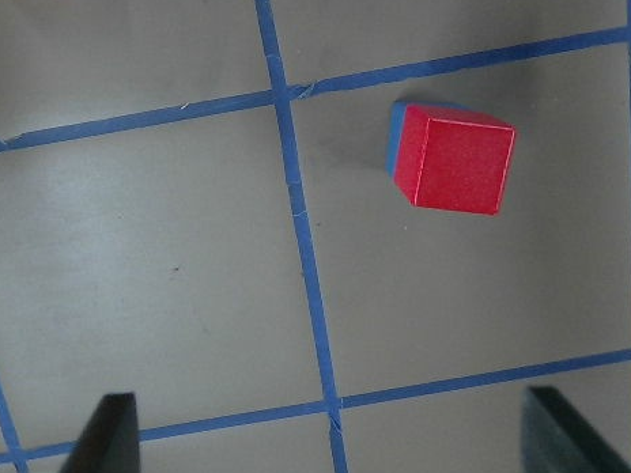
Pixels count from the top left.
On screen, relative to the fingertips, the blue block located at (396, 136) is higher.
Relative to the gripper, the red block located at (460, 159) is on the right.
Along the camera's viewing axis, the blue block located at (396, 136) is 0.40 meters out.
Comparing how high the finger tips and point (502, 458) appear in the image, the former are higher.
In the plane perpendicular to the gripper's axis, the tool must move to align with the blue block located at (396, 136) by 0.06 meters to the right and 0.06 meters up.
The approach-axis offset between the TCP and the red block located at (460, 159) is 0.18 meters.
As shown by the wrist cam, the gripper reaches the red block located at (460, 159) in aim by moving up.
